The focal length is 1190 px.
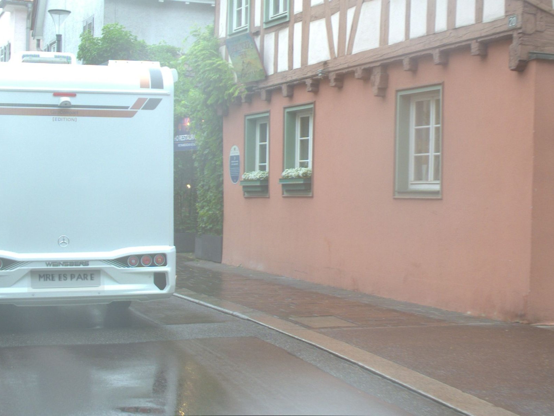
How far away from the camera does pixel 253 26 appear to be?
1920 centimetres

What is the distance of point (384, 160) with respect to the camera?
15167 millimetres

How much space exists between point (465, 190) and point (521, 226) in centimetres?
113

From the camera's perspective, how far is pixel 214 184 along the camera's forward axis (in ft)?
70.1

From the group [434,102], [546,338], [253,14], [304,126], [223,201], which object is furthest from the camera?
[223,201]

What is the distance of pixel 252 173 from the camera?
19395 millimetres

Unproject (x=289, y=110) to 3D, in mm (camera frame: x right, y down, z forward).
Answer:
(185, -1463, 17881)

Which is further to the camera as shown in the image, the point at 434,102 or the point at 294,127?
the point at 294,127

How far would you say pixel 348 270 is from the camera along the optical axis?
1595 centimetres

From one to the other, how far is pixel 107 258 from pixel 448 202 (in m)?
4.36

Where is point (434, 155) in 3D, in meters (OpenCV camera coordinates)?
(1.91, -0.64, 14.46)

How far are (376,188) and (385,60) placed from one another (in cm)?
165

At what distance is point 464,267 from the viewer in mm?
13294

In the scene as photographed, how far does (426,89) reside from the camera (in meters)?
14.2

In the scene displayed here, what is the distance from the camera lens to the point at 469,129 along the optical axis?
13.3m

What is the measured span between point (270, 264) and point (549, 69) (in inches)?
297

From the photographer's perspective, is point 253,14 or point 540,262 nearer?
point 540,262

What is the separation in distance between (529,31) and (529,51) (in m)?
0.21

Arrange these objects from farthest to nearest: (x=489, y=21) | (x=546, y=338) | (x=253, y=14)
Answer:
(x=253, y=14)
(x=489, y=21)
(x=546, y=338)

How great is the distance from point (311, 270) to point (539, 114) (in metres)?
5.76

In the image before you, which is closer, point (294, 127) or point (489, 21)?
point (489, 21)

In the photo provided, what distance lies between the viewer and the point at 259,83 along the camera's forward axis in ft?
60.6

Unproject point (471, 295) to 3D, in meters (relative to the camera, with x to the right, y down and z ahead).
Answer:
(2.15, 0.96, 13.15)
